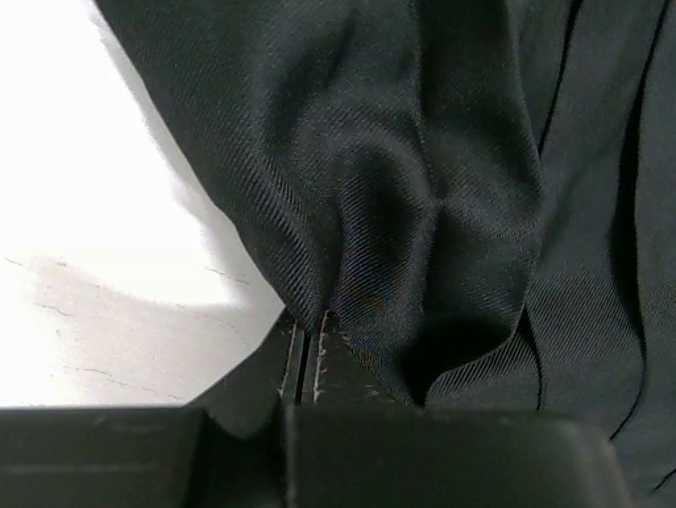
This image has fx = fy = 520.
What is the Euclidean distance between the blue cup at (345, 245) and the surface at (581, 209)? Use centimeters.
Not in the image.

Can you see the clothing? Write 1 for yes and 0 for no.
1

